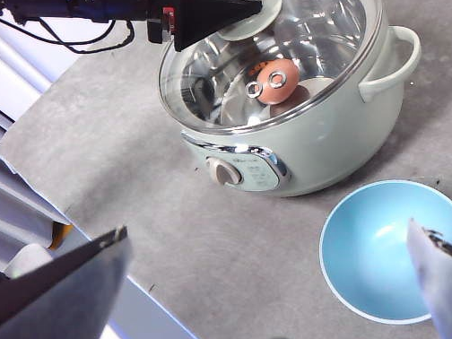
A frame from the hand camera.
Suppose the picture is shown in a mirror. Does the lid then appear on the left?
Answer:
yes
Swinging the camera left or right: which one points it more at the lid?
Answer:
right
